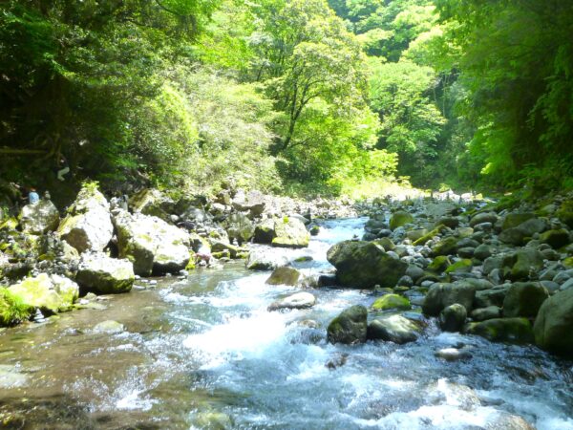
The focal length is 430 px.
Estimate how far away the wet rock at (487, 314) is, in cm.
521.9
